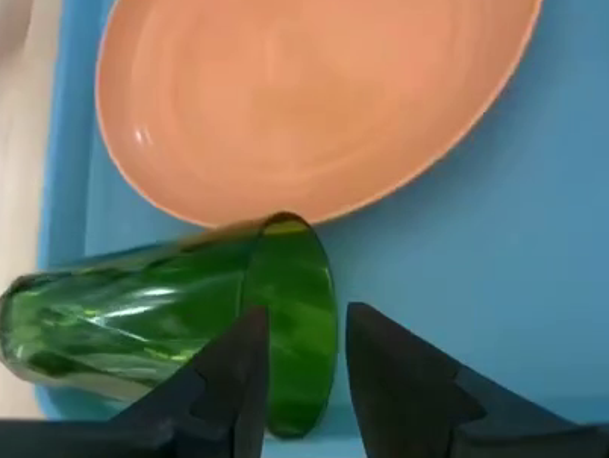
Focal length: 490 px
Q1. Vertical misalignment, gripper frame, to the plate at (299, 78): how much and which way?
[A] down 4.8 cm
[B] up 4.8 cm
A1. [B]

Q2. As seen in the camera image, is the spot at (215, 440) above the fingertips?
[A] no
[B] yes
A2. [A]

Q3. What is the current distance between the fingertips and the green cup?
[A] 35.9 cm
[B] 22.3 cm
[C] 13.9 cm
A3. [C]

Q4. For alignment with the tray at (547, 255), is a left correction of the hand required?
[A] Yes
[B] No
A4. [B]

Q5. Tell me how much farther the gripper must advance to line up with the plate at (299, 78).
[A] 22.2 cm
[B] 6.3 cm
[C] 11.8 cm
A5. [A]

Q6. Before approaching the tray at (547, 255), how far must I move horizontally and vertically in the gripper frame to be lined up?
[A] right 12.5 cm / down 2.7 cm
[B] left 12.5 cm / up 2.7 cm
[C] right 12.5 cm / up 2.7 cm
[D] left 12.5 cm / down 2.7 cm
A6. [A]

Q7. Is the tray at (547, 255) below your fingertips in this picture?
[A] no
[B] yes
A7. [A]

